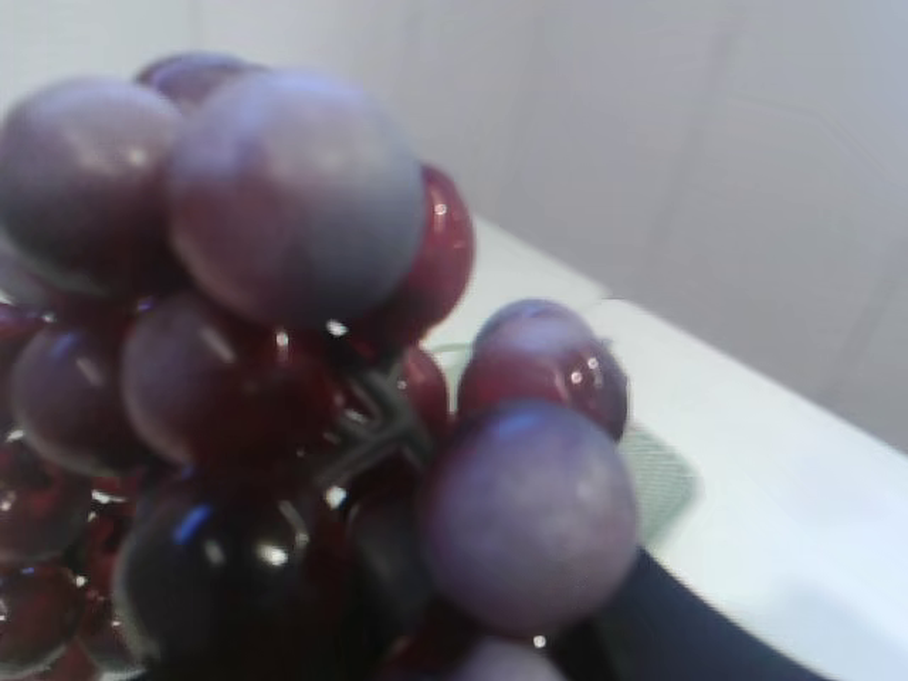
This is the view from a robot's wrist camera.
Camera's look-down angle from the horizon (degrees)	34
